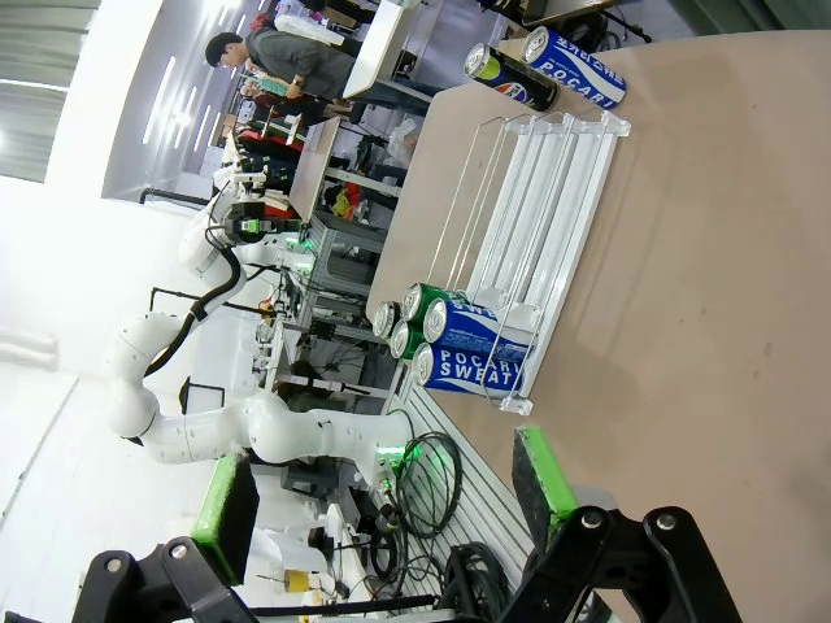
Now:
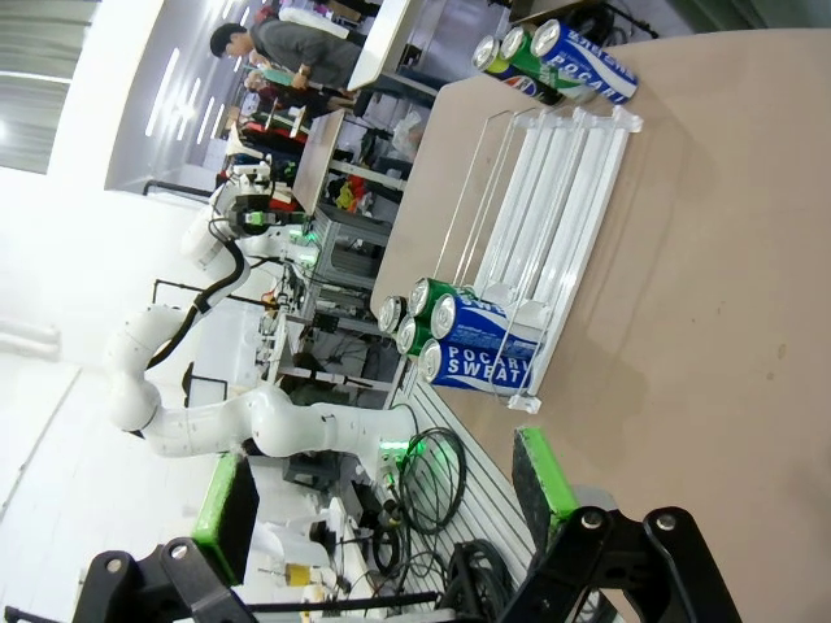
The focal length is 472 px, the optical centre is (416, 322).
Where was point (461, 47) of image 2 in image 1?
[456, 53]
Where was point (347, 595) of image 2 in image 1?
[345, 599]
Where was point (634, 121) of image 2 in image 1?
[622, 126]
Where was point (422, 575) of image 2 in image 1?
[419, 579]
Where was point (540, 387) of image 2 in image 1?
[532, 389]
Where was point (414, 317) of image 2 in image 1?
[407, 322]
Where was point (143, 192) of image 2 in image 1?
[140, 201]
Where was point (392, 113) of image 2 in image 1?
[388, 121]
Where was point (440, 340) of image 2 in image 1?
[432, 344]
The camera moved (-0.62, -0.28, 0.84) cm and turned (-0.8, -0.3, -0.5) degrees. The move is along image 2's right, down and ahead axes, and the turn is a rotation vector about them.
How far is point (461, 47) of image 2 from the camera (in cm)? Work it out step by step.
Match in image 1: (456, 53)
Lens distortion: too large to triangulate
Depth ≈ 345.1 cm
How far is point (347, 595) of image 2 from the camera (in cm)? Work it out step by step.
Match in image 1: (345, 599)
Lens distortion: too large to triangulate
Depth ≈ 114.2 cm
